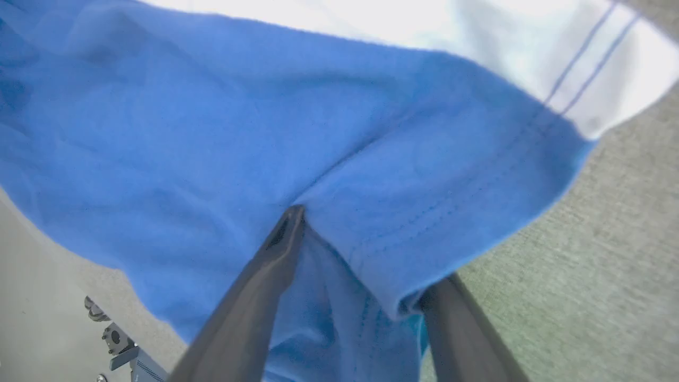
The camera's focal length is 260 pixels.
Query: the depth at the spot at pixel (539, 246)? (in mm) Use a full sentence.
Result: Looking through the camera, the spot at pixel (539, 246) is about 79 mm away.
Query: Report the point-to-point distance between the spot at pixel (527, 232) and the spot at pixel (539, 246). (in mm) Use a full sentence.
Result: From the spot at pixel (527, 232) to the spot at pixel (539, 246) it is 5 mm.
Query: Depth to the spot at pixel (547, 265), please. (in mm) Use a full sentence.
Result: The spot at pixel (547, 265) has a depth from the camera of 78 mm.
Query: How far from the camera would you say the spot at pixel (569, 309) is? (in mm) Use a full sentence.
Result: Looking through the camera, the spot at pixel (569, 309) is about 77 mm away.
Query: Can you estimate how far the spot at pixel (547, 265) is from the spot at pixel (569, 309)? (in mm) Use a full sentence.
Result: The straight-line distance between the spot at pixel (569, 309) and the spot at pixel (547, 265) is 15 mm.
